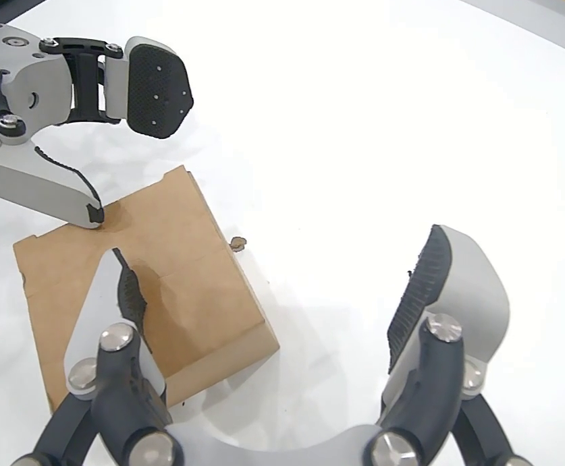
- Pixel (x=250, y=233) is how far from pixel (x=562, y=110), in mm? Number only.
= 288
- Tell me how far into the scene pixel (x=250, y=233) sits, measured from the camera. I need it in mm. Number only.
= 233
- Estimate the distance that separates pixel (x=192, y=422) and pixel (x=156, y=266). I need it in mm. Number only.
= 111
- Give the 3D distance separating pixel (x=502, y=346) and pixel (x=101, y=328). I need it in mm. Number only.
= 215
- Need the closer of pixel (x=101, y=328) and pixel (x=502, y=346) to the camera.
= pixel (x=101, y=328)
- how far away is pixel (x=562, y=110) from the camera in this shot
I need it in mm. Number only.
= 265
